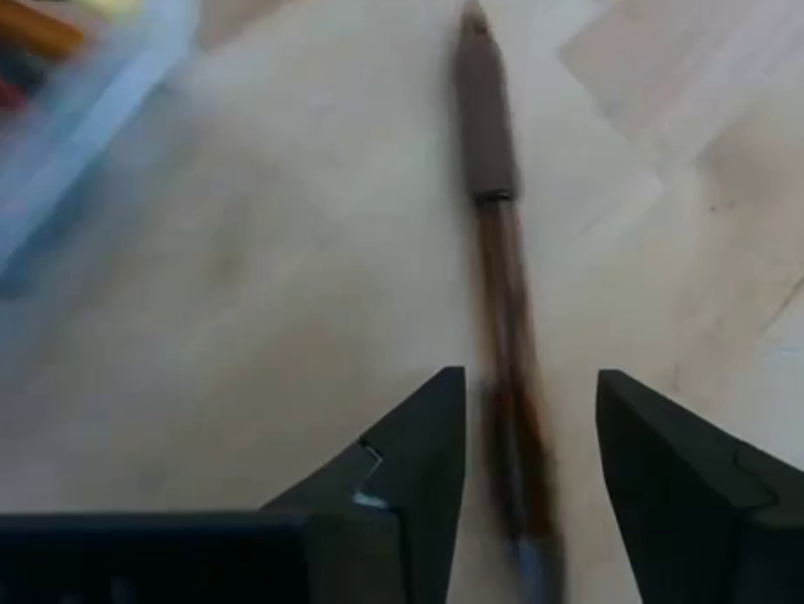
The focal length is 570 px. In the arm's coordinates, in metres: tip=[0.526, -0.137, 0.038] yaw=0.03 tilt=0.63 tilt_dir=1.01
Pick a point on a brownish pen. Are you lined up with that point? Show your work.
Brownish pen: at (516, 446)
Spot straight below the gripper: (511, 392)
Gap right in the image ≈ 0.001 m
Gap up in the image ≈ -0.011 m
Image right, in the arm's axes = (cos(yaw), sin(yaw)) = (cos(0.03), sin(0.03)) = (1.000, 0.030)
Image up, in the arm's axes = (-sin(yaw), cos(yaw)) = (-0.030, 1.000)
Move = gap right * image right + gap up * image up = 0.001 * (1.000, 0.030) + (-0.011) * (-0.030, 1.000) = (0.001, -0.011) m
Goal = tip + move = (0.526, -0.137) + (0.001, -0.011) = (0.527, -0.148) m
Length of the move = sqrt(0.001^2 + (-0.011)^2) = 0.011 m
Lined up (within 0.02 m)? 0.011 < 0.02, so yes
